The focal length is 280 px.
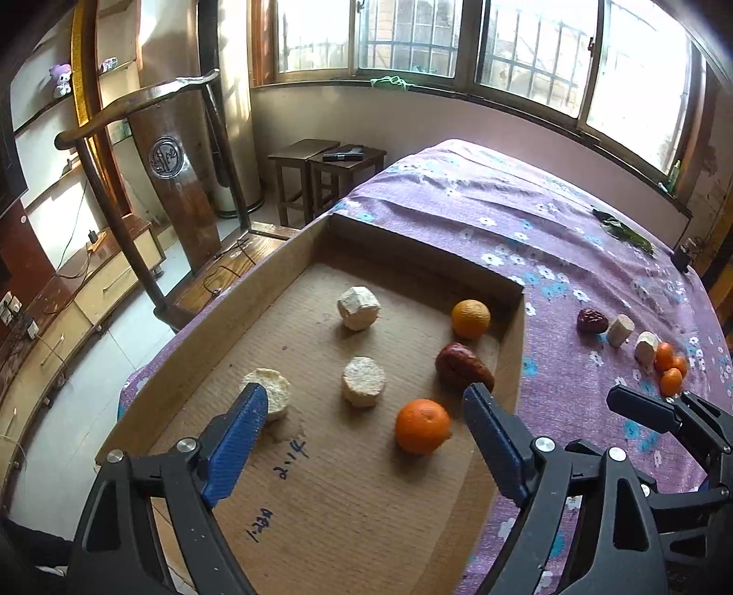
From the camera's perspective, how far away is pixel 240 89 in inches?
45.92

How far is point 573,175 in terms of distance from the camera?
94.5 cm

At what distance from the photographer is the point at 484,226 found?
1.179 ft

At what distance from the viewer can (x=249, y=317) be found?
212 millimetres

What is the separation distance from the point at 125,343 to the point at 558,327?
1611mm

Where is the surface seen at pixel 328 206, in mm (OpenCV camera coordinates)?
(-217, -587, 1531)

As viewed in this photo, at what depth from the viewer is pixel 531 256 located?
0.32 m

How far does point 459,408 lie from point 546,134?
1.36m

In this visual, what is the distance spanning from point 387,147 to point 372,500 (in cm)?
157.2

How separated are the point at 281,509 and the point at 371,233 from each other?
238 mm

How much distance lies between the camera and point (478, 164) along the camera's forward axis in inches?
21.10

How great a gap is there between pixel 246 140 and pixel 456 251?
5.666ft

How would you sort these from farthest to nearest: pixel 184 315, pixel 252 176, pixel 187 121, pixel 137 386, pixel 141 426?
pixel 252 176, pixel 187 121, pixel 184 315, pixel 137 386, pixel 141 426

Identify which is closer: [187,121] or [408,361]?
[408,361]

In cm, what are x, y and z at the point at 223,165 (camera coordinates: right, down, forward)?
(-39.4, -39.7, 63.5)

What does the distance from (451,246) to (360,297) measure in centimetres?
17.2

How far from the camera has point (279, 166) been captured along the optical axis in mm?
1354

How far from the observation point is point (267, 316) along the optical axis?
22.3 cm

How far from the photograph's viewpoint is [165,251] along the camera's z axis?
1460mm

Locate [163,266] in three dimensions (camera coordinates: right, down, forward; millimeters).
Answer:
(-1233, -258, 1380)

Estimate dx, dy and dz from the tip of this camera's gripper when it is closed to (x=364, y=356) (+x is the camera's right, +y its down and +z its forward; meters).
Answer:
(-0.001, 0.000, 0.074)

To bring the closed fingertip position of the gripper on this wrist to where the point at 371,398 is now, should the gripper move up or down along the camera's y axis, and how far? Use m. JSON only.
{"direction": "down", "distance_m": 0.021}

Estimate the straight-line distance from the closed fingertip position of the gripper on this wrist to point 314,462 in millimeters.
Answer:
70

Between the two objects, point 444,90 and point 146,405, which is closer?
point 146,405

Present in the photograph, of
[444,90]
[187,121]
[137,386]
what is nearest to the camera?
[137,386]

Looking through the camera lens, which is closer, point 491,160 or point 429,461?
point 429,461

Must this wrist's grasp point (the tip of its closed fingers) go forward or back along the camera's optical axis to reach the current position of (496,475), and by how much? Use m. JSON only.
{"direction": "back", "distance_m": 0.059}
